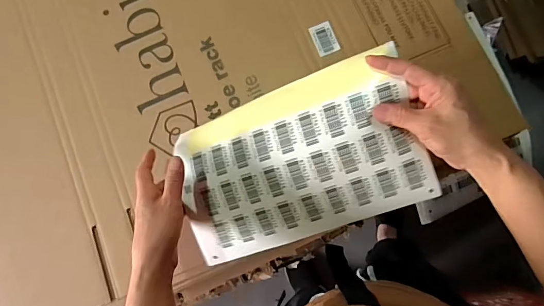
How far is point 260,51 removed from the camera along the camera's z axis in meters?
0.555

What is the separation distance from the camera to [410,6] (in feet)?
1.764

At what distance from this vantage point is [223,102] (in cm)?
54.9

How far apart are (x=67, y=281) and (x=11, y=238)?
110mm

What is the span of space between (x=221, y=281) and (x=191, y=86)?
28.6 cm

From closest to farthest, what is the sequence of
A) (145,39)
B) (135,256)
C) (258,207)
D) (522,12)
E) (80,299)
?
(135,256), (258,207), (80,299), (145,39), (522,12)

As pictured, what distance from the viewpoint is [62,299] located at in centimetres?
53.0

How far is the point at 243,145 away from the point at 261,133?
0.027 metres

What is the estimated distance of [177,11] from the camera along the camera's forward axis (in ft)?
1.892

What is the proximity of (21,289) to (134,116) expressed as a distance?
0.940 ft

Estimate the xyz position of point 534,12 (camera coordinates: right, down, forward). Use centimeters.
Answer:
(69.0, -37.0, 102.5)

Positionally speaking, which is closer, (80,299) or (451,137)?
(451,137)

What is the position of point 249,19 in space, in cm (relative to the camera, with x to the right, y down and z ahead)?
(-3.2, -19.2, 56.4)

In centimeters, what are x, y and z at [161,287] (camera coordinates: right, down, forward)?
(-11.5, 14.0, 40.7)

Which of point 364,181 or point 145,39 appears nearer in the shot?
point 364,181

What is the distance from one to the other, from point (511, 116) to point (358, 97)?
226mm

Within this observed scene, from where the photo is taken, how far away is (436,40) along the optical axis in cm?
52.4

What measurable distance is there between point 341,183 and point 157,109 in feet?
0.930

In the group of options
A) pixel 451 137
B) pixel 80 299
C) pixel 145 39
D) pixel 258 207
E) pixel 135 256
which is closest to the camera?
pixel 451 137

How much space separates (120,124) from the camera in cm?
56.0

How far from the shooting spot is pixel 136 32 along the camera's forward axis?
58.1cm

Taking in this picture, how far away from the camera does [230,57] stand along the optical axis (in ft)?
1.834
